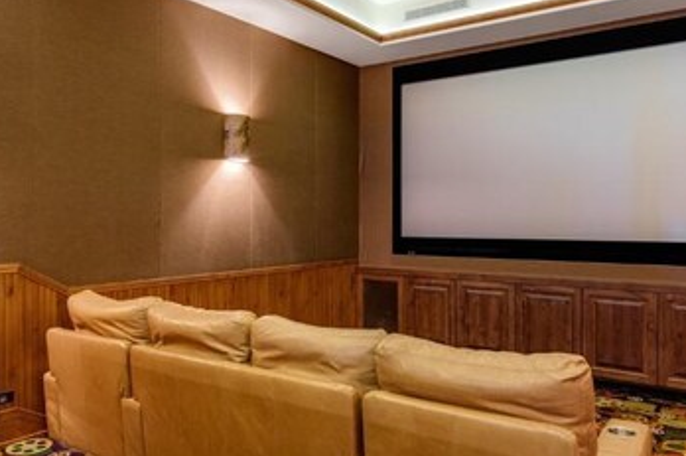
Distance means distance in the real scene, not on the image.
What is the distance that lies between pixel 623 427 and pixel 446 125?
13.0ft

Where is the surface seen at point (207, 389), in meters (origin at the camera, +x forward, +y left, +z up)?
(2.31, 0.54, -0.65)

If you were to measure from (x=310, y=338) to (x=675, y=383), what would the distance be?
137 inches

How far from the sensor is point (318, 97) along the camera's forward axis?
18.7ft

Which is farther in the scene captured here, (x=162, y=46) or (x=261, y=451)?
(x=162, y=46)

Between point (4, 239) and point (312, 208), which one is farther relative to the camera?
point (312, 208)

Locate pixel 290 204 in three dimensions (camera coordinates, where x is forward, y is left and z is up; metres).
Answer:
(5.37, 0.49, 0.22)

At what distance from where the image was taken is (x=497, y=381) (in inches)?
66.9

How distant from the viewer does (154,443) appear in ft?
8.58

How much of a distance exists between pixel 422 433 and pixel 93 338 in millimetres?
1825

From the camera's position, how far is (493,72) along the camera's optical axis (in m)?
5.38

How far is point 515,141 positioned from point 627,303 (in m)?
1.69

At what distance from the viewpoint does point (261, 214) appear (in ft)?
16.6

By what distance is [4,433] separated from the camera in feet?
10.6

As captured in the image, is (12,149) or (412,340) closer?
(412,340)

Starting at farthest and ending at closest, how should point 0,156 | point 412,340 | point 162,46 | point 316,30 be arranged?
1. point 316,30
2. point 162,46
3. point 0,156
4. point 412,340

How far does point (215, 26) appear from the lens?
4578 millimetres

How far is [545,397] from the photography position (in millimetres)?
1622

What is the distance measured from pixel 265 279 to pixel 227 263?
440mm

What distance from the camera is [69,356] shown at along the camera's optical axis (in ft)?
9.74

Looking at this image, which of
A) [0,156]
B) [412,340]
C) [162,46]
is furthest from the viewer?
[162,46]

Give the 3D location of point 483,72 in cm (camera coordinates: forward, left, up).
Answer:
(544, -133, 147)

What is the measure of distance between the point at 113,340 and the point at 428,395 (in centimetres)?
166
